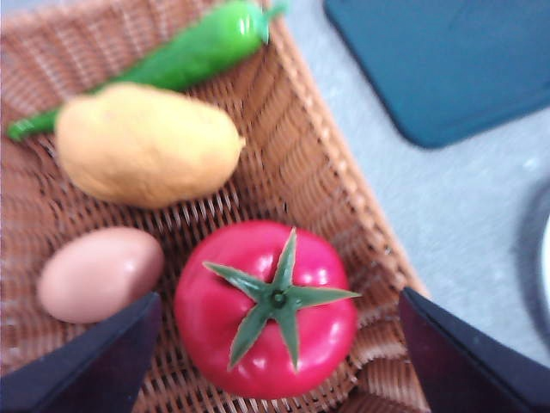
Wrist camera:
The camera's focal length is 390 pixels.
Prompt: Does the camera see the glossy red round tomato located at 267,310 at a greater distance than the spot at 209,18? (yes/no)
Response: No

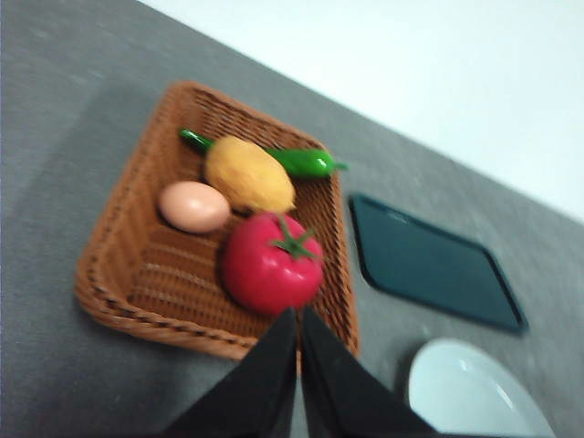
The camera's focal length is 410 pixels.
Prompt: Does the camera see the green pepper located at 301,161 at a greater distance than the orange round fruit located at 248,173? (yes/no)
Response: Yes

